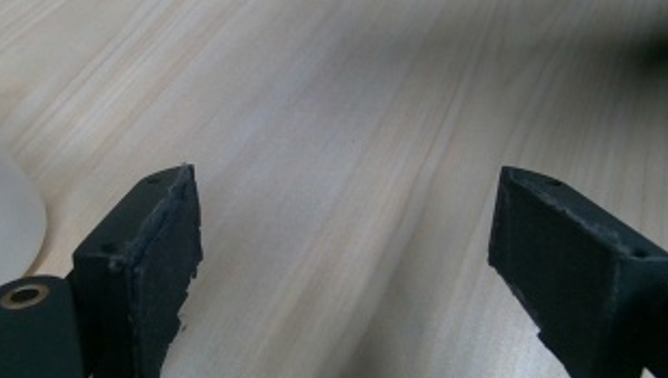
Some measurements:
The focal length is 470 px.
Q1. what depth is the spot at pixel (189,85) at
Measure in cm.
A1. 18.6cm.

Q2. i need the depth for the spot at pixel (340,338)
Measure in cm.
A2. 14.3cm.

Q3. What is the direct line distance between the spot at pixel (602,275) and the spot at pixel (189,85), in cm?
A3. 16.0cm.

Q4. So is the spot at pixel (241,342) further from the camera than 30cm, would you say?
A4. No.

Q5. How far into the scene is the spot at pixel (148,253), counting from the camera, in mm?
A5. 70mm.

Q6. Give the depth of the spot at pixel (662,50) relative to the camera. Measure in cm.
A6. 20.8cm.

